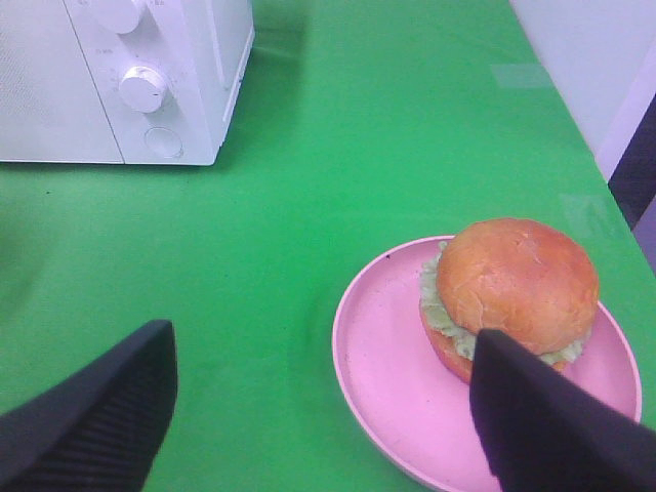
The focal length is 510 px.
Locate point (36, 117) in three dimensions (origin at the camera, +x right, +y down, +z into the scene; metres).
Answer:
(-0.269, -0.102, 0.476)

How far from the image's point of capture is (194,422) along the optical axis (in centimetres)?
35.0

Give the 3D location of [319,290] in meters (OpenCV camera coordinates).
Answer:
(-0.008, 0.052, 0.423)

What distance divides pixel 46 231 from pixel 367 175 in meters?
0.308

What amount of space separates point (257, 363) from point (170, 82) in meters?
0.251

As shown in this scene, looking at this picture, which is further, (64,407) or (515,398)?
(515,398)

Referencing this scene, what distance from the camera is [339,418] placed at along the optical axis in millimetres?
349

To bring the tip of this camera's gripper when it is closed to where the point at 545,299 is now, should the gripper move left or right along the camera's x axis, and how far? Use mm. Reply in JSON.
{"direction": "right", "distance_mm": 117}

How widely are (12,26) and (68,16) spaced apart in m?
0.048

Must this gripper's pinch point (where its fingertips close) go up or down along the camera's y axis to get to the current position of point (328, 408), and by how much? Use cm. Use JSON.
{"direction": "down", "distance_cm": 9.3}

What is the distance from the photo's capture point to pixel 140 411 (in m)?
0.097

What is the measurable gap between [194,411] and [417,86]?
17.95 inches

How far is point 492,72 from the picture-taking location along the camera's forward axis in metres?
0.652

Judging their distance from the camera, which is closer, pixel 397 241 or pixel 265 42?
pixel 397 241

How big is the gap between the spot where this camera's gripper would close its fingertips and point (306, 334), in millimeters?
279

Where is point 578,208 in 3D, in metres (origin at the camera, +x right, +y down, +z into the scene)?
(0.233, -0.018, 0.483)

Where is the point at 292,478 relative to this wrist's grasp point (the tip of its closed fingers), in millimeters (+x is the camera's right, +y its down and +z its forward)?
(-23, 126, 204)

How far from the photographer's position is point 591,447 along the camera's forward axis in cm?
7.6

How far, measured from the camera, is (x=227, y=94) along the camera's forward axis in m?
0.537

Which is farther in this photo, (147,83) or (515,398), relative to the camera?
(147,83)

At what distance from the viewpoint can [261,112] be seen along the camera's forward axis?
60.1 cm

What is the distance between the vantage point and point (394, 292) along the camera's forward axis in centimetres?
41.4

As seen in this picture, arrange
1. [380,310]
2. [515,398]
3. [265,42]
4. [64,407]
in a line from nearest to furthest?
[64,407] → [515,398] → [380,310] → [265,42]

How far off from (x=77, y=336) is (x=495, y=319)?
1.012 feet

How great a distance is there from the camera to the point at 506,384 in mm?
103

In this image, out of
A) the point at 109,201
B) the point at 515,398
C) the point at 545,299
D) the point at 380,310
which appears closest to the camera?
the point at 515,398

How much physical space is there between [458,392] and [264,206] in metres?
0.243
